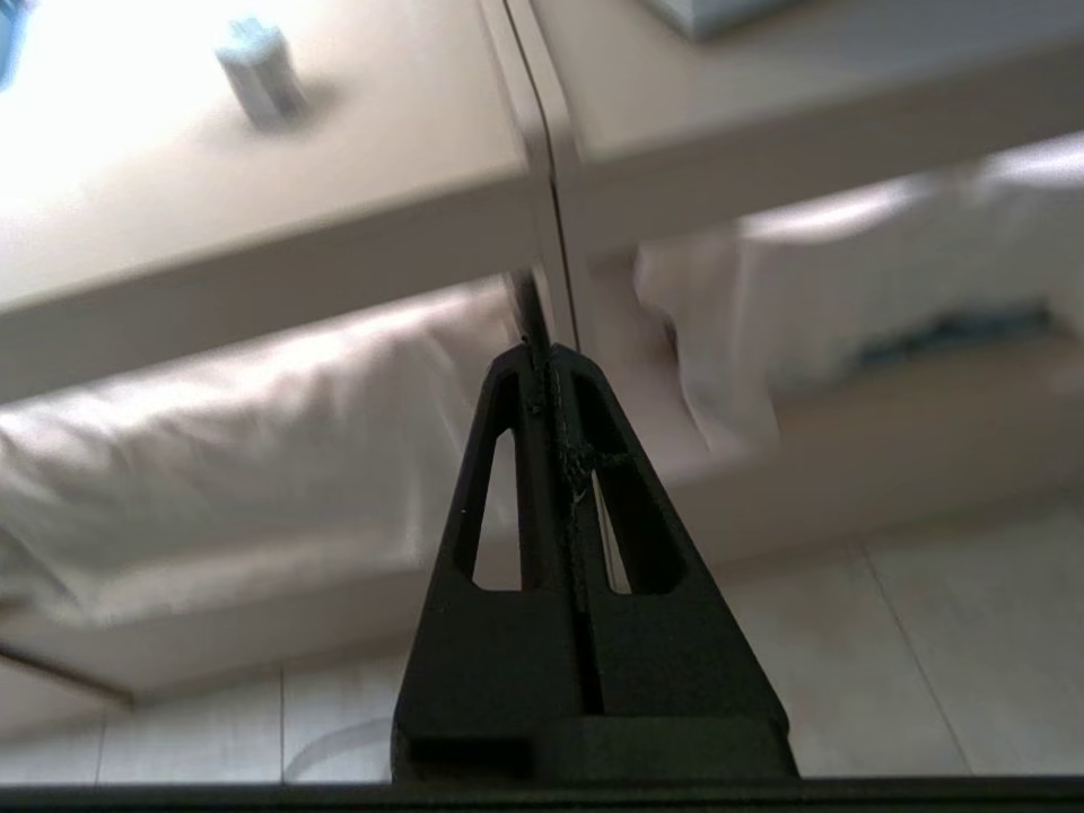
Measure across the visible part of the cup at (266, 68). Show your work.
Real size ≈ 4.6 cm
Edges: (232, 86), (289, 57)
Apparent size = √((289 − 232)² + (86 − 57)²) = 64 px
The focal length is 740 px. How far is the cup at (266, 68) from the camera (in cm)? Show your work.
Depth = focal length × real size / apparent size = 740 × 4.6 / 64 = 53.2 cm
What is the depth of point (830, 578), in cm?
117.7
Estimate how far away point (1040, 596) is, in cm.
110.5
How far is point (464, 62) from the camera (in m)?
0.541
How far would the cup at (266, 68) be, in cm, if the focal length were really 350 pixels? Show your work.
Depth = focal length × real size / apparent size = 350 × 4.6 / 64 = 25.2 cm
